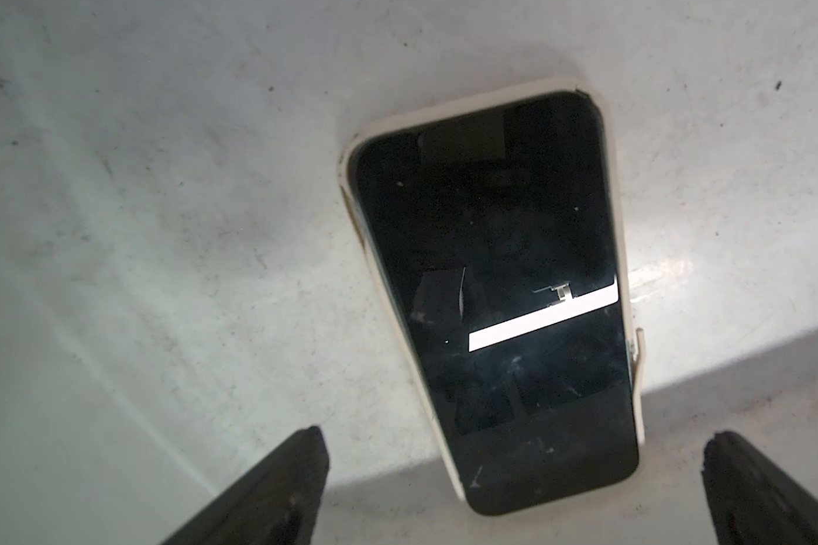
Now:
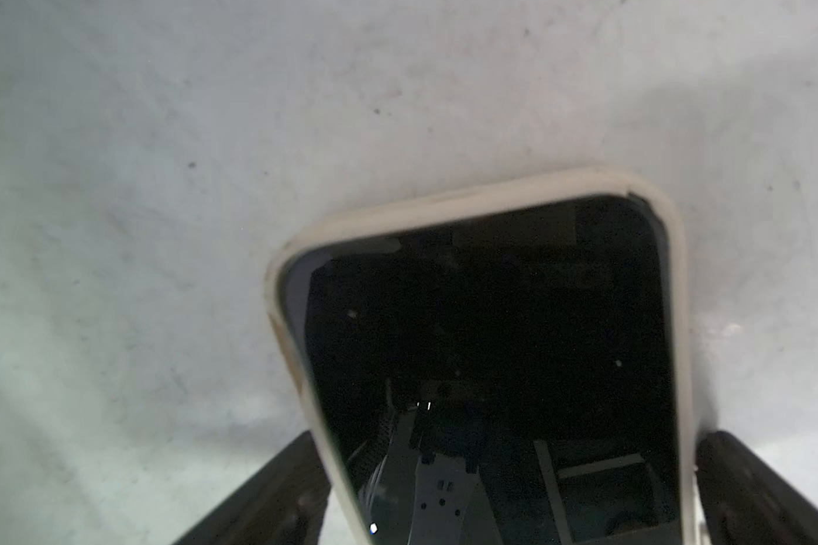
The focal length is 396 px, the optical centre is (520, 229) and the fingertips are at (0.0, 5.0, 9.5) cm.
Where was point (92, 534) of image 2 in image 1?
[191, 389]
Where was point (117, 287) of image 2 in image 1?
[213, 187]
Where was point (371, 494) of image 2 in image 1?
[414, 318]
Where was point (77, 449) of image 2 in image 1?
[178, 321]
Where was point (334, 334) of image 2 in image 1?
[383, 205]
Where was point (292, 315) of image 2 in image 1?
[354, 192]
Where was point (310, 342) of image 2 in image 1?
[366, 212]
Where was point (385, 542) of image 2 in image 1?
[424, 356]
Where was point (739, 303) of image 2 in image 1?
[653, 172]
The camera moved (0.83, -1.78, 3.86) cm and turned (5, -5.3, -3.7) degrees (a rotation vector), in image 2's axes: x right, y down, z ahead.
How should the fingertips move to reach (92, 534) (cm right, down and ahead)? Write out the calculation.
In image 1: (191, 389)
Lens distortion: small
Without the rotation = (191, 389) rotated by (-5, 5.3, 3.7) degrees = (228, 398)
Disparity in x = 228 - 92 = 136 px
Pixels from centre = 228 - 520 = -292 px
Depth = (focal length · move right - pixels from centre · move ahead) / disparity = (396 · 0.83 - (-292) · 3.86) / 136 = (328.68 - (-1127.12)) / 136 = 1455.8 / 136 = 10.7 cm
Right of the camera ≈ -11.6 cm
Down from the camera ≈ 7.8 cm
Offset = (right, down, depth) - fingertips = (-11.6, 7.8, 10.7) - (0.0, 5.0, 9.5) = (-11.6, 2.8, 1.2) cm
Between the fingers? no
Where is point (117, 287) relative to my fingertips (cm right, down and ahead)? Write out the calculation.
In image 1: (213, 187)
Lens distortion: small
Without the rotation = (213, 187) rotated by (-5, 5.3, 3.7) degrees = (272, 206)
Disparity in x = 272 - 117 = 155 px
Pixels from centre = 272 - 520 = -248 px
Depth = (focal length · move right - pixels from centre · move ahead) / disparity = (396 · 0.83 - (-248) · 3.86) / 155 = (328.68 - (-957.28)) / 155 = 1285.96 / 155 = 8.3 cm
Right of the camera = (x - centre x) · depth / focal length = (117 - 520) · 8.3 / 396 = -8.4 cm
Down from the camera = (y - centre y) · depth / focal length = (287 - 229) · 8.3 / 396 = 1.2 cm
Offset = (right, down, depth) - fingertips = (-8.4, 1.2, 8.3) - (0.0, 5.0, 9.5) = (-8.4, -3.8, -1.2) cm
Between the fingers? no
